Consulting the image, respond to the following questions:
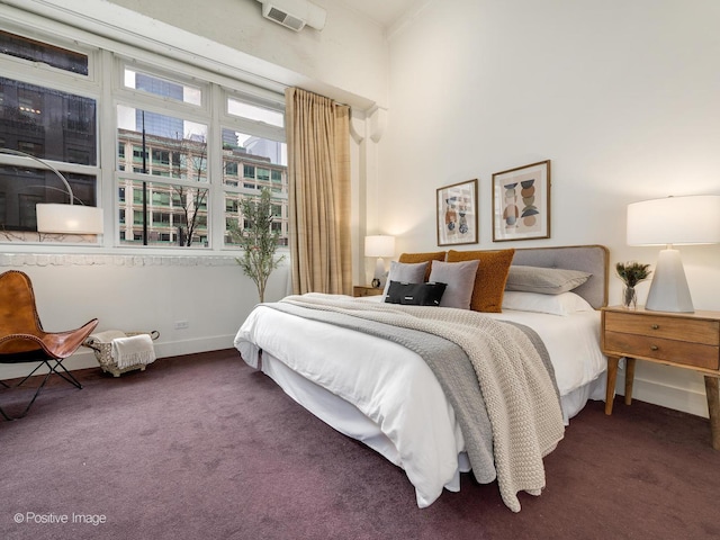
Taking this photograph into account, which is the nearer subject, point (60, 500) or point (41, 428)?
point (60, 500)

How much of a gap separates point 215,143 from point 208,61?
0.81 m

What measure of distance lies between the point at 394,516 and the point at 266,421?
103 centimetres

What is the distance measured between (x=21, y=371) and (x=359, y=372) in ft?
10.1

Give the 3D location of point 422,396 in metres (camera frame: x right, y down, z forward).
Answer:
(0.23, 0.46, 1.22)

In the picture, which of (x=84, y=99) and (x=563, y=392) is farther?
(x=84, y=99)

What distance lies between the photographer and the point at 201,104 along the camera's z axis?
149 inches

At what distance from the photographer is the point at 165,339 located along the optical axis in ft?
11.2

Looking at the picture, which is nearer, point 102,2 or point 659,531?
point 659,531

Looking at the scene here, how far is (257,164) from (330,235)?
4.14 feet

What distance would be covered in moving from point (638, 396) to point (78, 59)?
5475mm

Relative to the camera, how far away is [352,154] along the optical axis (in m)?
4.57

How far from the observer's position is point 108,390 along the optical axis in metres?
2.49

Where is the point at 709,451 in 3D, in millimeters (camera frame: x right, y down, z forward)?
(1742, 906, 1679)

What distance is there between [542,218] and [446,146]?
54.0 inches

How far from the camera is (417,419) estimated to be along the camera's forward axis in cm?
119

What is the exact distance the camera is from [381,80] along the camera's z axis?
14.4 feet

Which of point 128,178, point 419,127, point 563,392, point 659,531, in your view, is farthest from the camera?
point 419,127

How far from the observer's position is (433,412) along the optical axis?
1214 mm

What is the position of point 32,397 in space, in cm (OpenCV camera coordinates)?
(-229, 89, 235)

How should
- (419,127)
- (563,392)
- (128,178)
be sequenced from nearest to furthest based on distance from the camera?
1. (563,392)
2. (128,178)
3. (419,127)

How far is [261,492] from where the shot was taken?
138cm

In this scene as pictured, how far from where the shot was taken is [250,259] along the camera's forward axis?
372 centimetres
